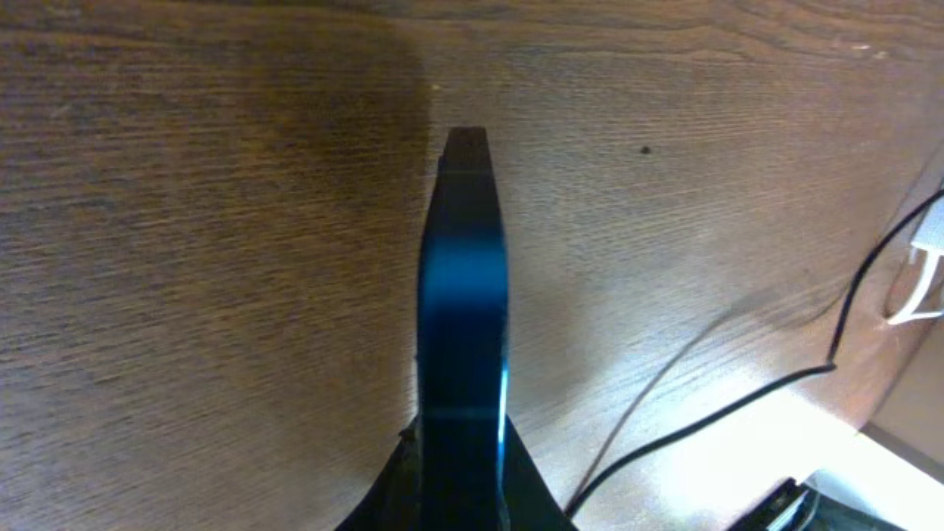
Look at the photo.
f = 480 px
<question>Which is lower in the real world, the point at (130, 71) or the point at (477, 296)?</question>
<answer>the point at (130, 71)</answer>
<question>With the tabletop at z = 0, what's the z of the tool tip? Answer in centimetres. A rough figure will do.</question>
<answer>4 cm</answer>
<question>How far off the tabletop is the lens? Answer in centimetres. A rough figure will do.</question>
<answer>10 cm</answer>
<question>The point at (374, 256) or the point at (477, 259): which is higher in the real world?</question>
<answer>the point at (477, 259)</answer>
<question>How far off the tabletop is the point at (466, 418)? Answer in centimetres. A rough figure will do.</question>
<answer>7 cm</answer>
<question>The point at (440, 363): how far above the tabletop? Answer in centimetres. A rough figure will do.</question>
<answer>6 cm</answer>
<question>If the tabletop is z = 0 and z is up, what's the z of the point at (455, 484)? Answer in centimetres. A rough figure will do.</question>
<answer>7 cm</answer>
